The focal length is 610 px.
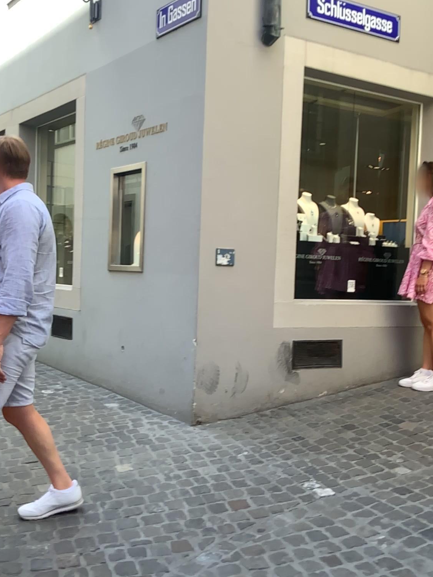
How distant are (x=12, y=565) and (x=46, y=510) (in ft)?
1.28

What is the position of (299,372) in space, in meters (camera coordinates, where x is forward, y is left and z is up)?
(4.54, -0.62, -0.63)

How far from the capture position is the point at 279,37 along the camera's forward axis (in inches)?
170

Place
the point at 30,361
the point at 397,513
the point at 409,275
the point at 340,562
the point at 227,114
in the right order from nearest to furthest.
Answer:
the point at 340,562, the point at 30,361, the point at 397,513, the point at 227,114, the point at 409,275

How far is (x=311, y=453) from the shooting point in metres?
3.60

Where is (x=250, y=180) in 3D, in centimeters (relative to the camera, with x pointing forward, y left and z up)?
(428, -24, 76)

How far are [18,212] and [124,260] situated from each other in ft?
8.42

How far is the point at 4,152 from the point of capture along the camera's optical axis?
2611mm

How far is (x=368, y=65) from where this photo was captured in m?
4.67

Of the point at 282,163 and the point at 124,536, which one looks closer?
the point at 124,536

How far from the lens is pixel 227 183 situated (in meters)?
4.18

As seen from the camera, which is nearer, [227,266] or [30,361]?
[30,361]

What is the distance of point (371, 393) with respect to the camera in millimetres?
4674

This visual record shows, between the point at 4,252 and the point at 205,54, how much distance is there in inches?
88.4

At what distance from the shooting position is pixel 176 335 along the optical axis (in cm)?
431

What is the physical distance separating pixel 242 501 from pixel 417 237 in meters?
2.53

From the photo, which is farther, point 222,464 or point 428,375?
point 428,375

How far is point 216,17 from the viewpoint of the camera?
13.3 feet

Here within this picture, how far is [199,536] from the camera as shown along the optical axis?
2656 millimetres

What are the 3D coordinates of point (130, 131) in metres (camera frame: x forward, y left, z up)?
(4.89, 0.69, 1.25)

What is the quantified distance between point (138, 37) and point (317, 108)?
1532mm

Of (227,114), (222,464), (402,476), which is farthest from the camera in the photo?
(227,114)

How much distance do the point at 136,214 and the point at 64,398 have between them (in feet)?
5.06
